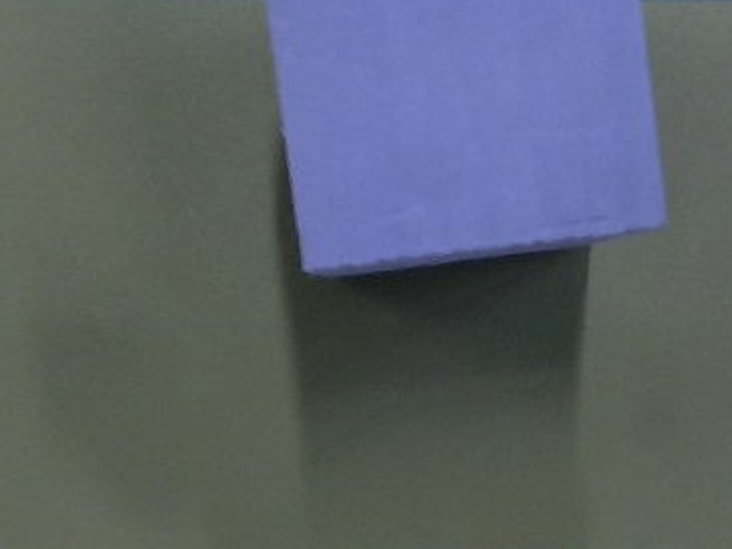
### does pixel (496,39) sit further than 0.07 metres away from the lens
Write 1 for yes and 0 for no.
1

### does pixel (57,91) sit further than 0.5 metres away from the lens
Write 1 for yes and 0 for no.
0

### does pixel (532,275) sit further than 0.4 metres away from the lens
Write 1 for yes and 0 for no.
0

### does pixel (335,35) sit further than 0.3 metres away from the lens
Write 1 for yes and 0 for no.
0

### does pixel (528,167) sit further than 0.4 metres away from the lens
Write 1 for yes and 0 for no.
0

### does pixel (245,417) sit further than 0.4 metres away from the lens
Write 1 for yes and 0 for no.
0

